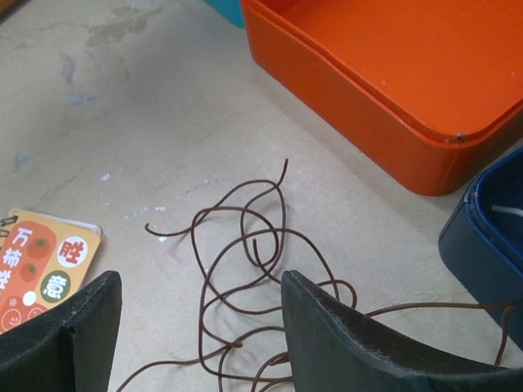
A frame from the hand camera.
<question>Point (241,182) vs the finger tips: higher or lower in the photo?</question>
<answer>Higher.</answer>
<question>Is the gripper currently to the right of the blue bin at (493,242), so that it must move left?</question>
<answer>No.</answer>
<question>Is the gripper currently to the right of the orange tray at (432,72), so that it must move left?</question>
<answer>No.</answer>
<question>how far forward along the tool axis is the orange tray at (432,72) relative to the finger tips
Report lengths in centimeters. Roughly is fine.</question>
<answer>17</answer>
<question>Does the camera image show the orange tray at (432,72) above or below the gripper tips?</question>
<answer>Above.</answer>
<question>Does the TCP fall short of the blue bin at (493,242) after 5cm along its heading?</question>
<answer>No.</answer>
